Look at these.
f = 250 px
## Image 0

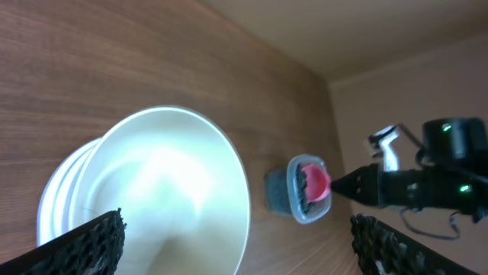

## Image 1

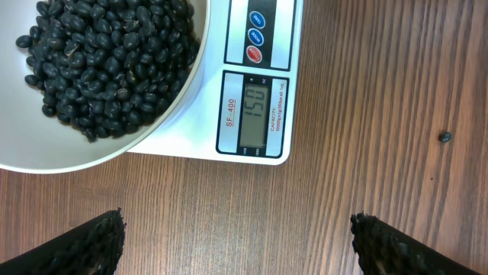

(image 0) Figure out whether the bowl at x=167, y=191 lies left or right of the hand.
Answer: Relative to the end effector, the bowl at x=167, y=191 falls on the left.
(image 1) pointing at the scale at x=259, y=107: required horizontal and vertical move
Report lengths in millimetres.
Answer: Centering the claw on the scale at x=259, y=107 means moving it 12 millimeters right and 5 millimeters up.
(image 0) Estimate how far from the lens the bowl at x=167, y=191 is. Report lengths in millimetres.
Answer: Along the camera's viewing axis, the bowl at x=167, y=191 is 262 millimeters out.
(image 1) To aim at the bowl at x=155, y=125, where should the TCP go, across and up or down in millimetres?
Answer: The end effector points straight at the bowl at x=155, y=125 after shifting 43 millimeters left and 25 millimeters up.
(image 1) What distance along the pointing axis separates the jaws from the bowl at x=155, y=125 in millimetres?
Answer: The gripper's remaining advance to be level with the bowl at x=155, y=125 is 40 millimeters.
